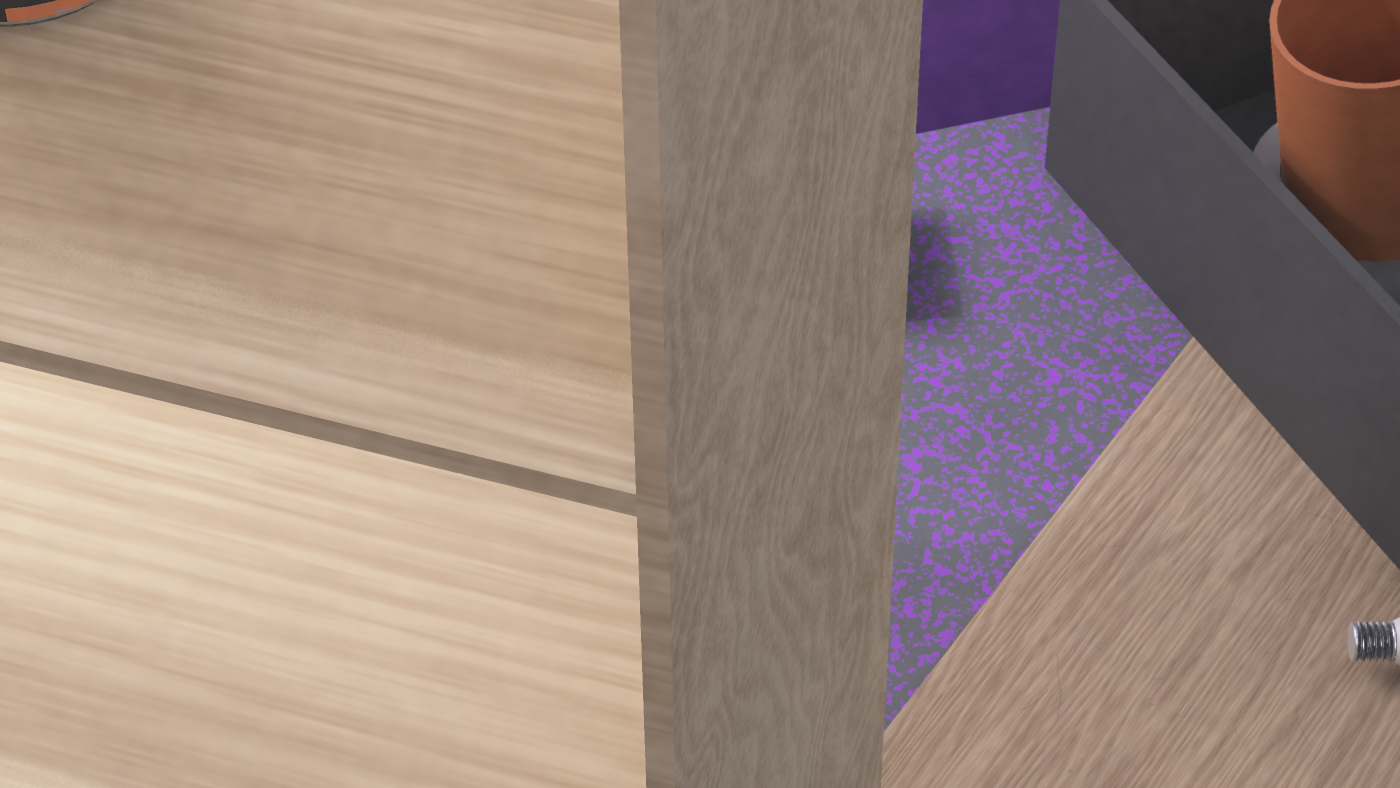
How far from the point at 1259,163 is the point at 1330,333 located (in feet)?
0.26

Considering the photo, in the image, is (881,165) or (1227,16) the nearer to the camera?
(881,165)

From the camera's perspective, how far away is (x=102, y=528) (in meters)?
1.06

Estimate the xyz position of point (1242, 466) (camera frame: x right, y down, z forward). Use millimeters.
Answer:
(237, 32, 1396)

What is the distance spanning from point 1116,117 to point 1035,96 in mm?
357

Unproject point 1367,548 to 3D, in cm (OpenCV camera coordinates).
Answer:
(28.4, 6.6, 136.3)

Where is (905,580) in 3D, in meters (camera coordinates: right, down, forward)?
(0.087, 0.079, 1.356)

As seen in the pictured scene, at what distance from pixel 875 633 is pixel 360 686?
19.1cm

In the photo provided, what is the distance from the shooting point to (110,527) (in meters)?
1.06

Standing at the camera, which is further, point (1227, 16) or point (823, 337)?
point (1227, 16)

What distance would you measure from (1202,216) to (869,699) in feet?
1.22

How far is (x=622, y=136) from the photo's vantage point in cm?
84.9

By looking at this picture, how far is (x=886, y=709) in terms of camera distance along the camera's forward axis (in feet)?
4.29

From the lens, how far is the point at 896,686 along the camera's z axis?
1317 mm

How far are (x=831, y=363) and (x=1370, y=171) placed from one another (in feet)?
1.69

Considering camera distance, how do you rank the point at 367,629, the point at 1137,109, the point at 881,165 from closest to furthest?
1. the point at 881,165
2. the point at 367,629
3. the point at 1137,109

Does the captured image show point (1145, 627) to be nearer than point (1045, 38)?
Yes

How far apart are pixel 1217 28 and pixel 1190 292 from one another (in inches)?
5.85

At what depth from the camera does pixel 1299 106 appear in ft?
4.45

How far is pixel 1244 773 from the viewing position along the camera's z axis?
1.28m

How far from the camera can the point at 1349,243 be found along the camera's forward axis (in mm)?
1401

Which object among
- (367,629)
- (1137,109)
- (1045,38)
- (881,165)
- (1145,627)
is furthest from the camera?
(1045,38)

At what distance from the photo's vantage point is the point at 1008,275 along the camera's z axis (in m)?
1.48
